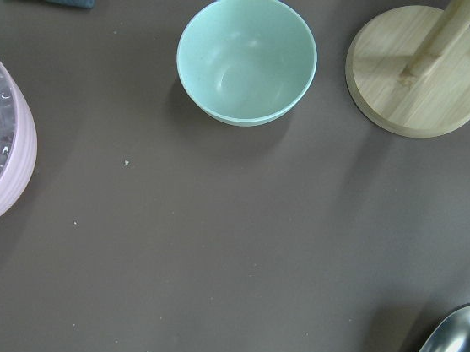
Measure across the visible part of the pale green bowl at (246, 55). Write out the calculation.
True size: about 13.2 cm
Edge pixels: (177, 62), (316, 62)
Size in the image = 316 - 177 = 139 px
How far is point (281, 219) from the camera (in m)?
0.399
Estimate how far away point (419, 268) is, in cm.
38.5
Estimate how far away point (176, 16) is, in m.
0.448
